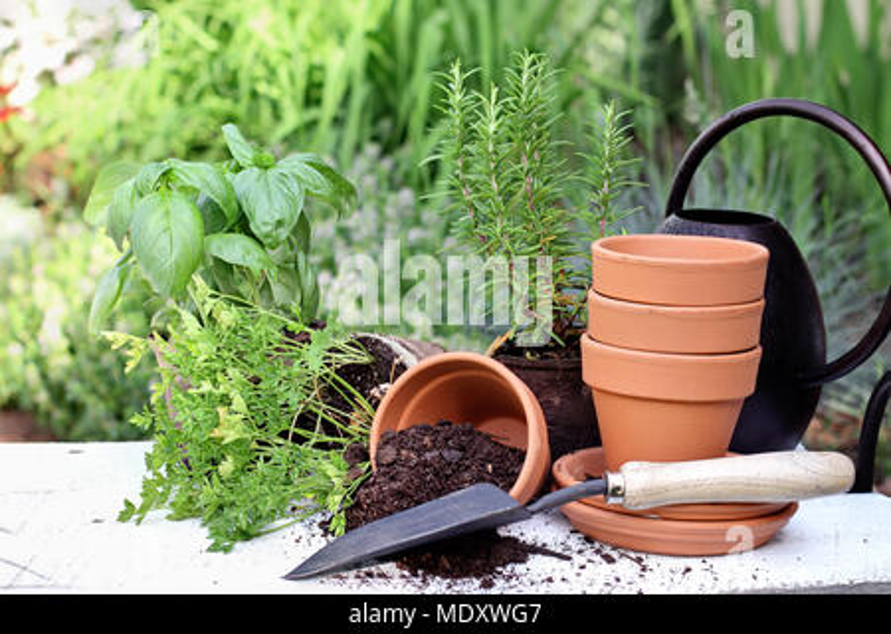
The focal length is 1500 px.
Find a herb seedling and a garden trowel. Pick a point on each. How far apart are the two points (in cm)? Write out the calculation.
Herb seedling: pixel (527, 187), depth ≈ 87.0 cm
Garden trowel: pixel (614, 488), depth ≈ 75.3 cm
Offset in the image plane ≈ 16.5 cm
Depth offset = 87.0 - 75.3 = 11.7 cm
Distance = √(offset in the image plane² + depth offset²) = √(16.5² + 11.7²) = 20.2 cm
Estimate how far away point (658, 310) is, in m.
0.766
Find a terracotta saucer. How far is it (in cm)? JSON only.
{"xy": [670, 512], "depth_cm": 78.2}
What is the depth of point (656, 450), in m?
0.796
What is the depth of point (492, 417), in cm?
88.6
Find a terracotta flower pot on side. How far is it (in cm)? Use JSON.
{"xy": [472, 405], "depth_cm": 88.1}
